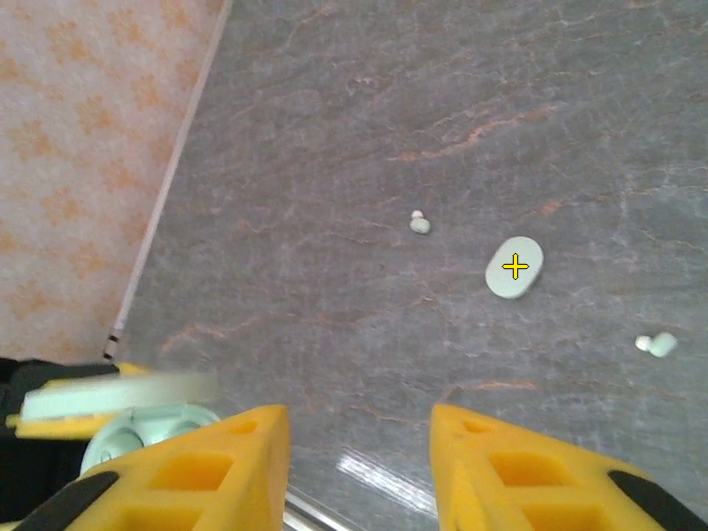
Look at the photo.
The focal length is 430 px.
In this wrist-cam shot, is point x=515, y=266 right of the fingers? Yes
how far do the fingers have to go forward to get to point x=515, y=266 About 28.4cm
